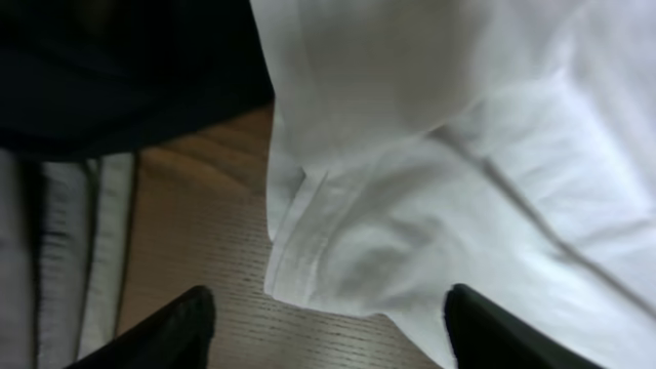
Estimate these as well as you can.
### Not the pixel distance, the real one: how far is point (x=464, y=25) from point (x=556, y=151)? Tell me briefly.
Roughly 8.4 cm.

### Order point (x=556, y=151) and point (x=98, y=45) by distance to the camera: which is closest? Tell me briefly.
Point (x=98, y=45) sits closer.

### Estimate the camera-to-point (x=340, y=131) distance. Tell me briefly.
18.1 cm.

